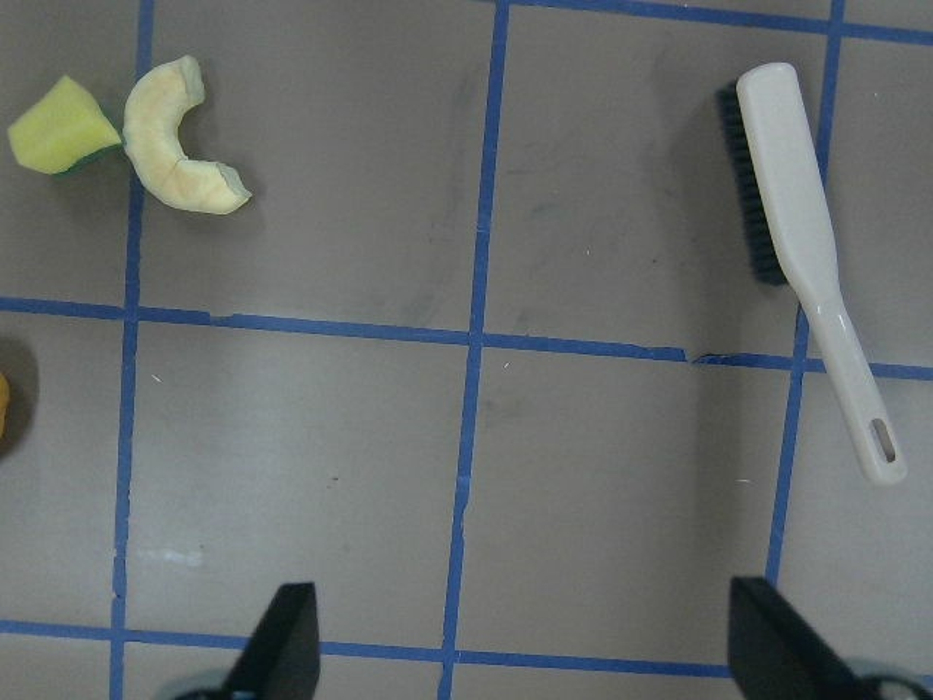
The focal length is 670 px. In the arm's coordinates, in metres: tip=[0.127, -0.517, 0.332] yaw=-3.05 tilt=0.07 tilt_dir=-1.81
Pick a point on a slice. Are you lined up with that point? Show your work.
Slice: pixel (152, 137)
Where the gripper would land: (477, 420)
Error right in the image ≈ -0.214 m
Error up in the image ≈ 0.195 m
Image right, in the arm's axes = (cos(yaw), sin(yaw)) = (cos(-3.05), sin(-3.05)) = (-0.996, -0.091)
Image up, in the arm's axes = (-sin(yaw), cos(yaw)) = (0.091, -0.996)
Move = error right · image right + error up · image up = -0.214 · (-0.996, -0.091) + 0.195 · (0.091, -0.996) = (0.231, -0.175) m
Target = tip + move = (0.127, -0.517) + (0.231, -0.175) = (0.358, -0.692) m
Distance to move = √(0.231² + (-0.175)²) = 0.290 m
Lined up (within 0.02 m)? 0.290 ≥ 0.02, so no
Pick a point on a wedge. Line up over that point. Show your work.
Wedge: pixel (63, 127)
Where the gripper would land: (477, 420)
Error right in the image ≈ -0.270 m
Error up in the image ≈ 0.202 m
Image right, in the arm's axes = (cos(yaw), sin(yaw)) = (cos(-3.05), sin(-3.05)) = (-0.996, -0.091)
Image up, in the arm's axes = (-sin(yaw), cos(yaw)) = (0.091, -0.996)
Move = error right · image right + error up · image up = -0.270 · (-0.996, -0.091) + 0.202 · (0.091, -0.996) = (0.287, -0.177) m
Target = tip + move = (0.127, -0.517) + (0.287, -0.177) = (0.414, -0.694) m
Distance to move = √(0.287² + (-0.177)²) = 0.337 m
Lined up to begin with (within 0.02 m)? 0.337 ≥ 0.02, so no
